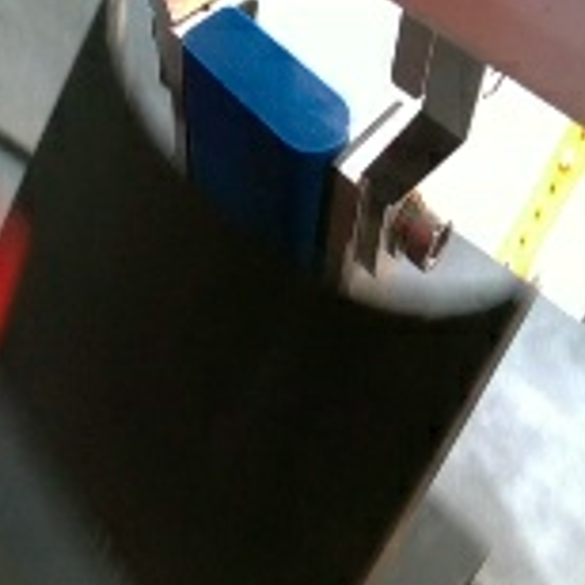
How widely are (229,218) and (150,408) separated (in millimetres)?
34

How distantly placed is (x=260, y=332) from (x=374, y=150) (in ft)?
0.105

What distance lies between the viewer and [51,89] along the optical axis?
1.308ft

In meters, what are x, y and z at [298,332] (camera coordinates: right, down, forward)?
(0.001, 0.006, 0.109)

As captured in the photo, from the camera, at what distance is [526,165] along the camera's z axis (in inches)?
22.68

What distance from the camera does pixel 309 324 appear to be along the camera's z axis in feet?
0.354

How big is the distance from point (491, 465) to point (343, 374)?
265 millimetres

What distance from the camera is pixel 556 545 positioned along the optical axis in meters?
0.312

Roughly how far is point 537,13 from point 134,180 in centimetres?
9.0

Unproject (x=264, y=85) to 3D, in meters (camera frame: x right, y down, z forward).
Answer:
(-0.006, -0.030, 0.120)

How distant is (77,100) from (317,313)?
83mm

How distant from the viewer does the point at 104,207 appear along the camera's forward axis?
0.139 meters

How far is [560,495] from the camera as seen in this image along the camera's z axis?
332 mm

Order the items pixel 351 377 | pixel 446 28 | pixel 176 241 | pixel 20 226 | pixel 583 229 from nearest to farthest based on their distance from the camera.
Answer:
pixel 446 28 → pixel 351 377 → pixel 176 241 → pixel 20 226 → pixel 583 229

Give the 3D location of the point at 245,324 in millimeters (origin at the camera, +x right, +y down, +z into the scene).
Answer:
(-9, 5, 114)

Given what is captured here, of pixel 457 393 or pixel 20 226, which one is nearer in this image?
pixel 457 393

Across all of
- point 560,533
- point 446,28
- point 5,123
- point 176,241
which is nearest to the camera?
point 446,28

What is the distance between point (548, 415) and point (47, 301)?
31.5 cm

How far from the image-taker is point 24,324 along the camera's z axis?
0.476 feet

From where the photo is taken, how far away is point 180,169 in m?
0.132

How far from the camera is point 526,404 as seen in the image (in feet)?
1.221

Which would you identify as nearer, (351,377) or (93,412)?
(351,377)

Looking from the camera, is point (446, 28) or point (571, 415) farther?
point (571, 415)
